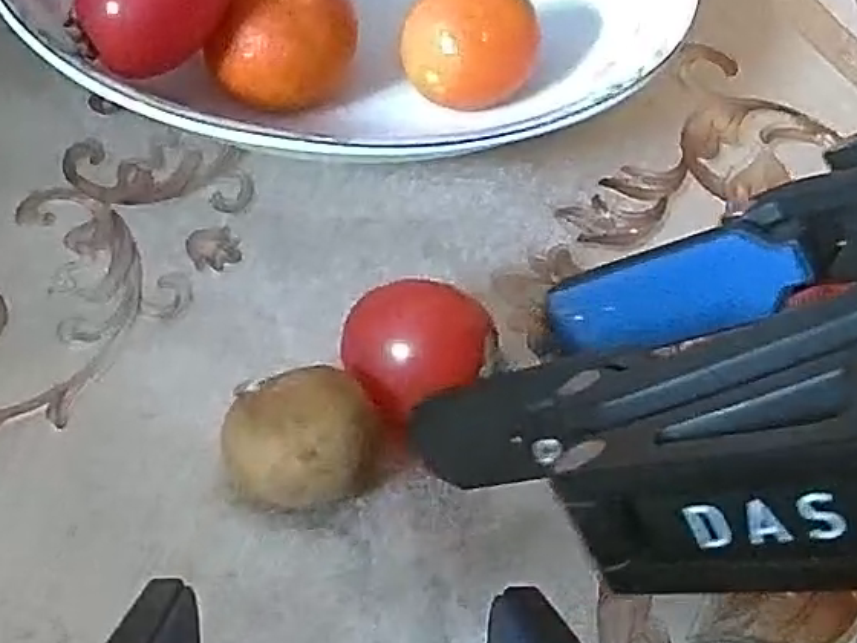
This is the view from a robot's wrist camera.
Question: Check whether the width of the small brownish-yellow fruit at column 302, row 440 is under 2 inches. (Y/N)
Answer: Y

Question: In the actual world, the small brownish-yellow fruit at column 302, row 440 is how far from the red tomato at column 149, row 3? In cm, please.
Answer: 9.9 centimeters

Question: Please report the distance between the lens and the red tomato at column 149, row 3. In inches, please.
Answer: 9.0 inches

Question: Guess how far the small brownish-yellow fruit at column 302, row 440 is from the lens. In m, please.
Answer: 0.199 meters

